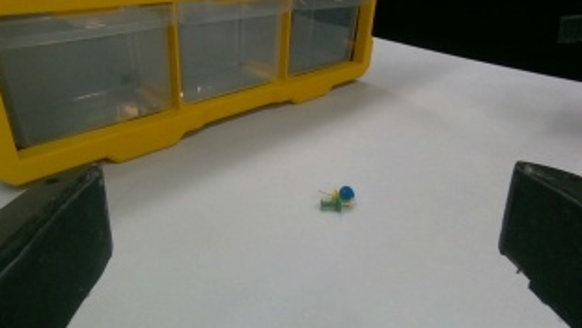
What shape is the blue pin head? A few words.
Round, like a ball

I'd like the distance from the camera to the spot at pixel 23,177.
around 243 millimeters

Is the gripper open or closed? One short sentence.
The gripper is open.

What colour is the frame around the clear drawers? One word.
Yellow

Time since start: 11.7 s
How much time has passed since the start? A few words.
11.7 seconds

